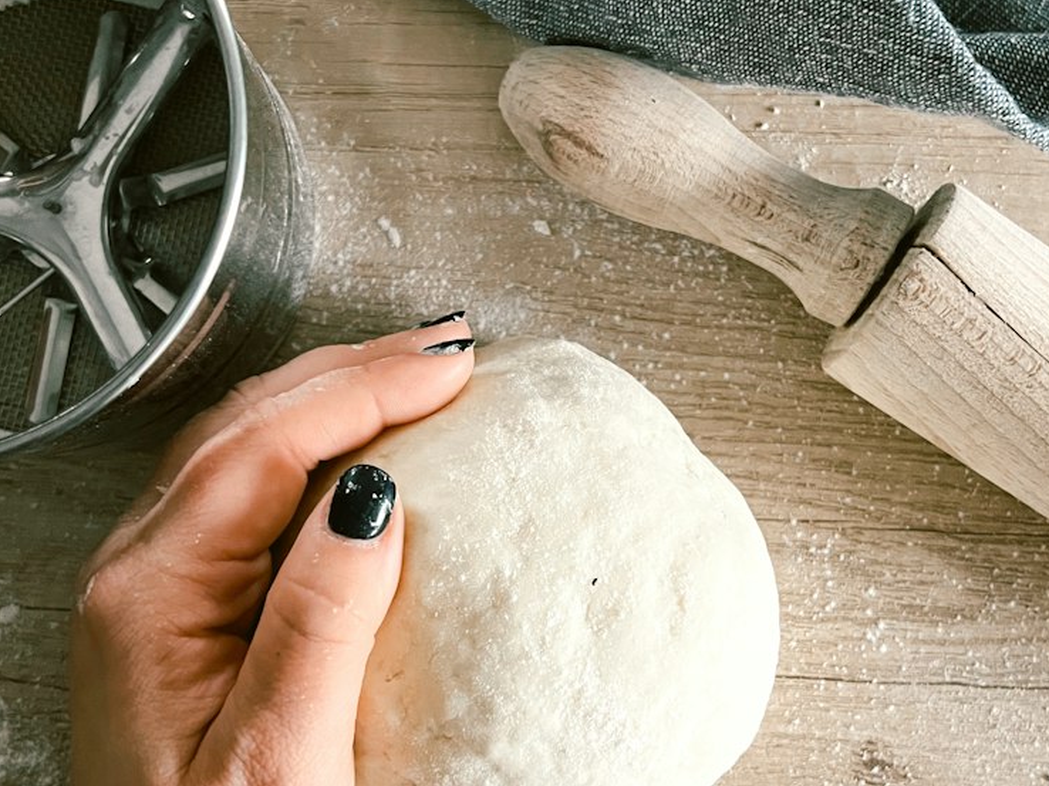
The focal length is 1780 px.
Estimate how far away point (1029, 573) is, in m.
0.430
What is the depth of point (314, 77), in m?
0.439
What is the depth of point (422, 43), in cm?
43.8
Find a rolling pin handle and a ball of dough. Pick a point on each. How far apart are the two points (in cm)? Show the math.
Rolling pin handle: at (698, 174), depth ≈ 39.2 cm
Ball of dough: at (562, 617), depth ≈ 36.4 cm
Difference across the image ≈ 9.9 cm
Depth difference = 39.2 - 36.4 = 2.8 cm
Straight-line distance = √(difference across the image² + depth difference²) = √(9.9² + 2.8²) = 10.3 cm
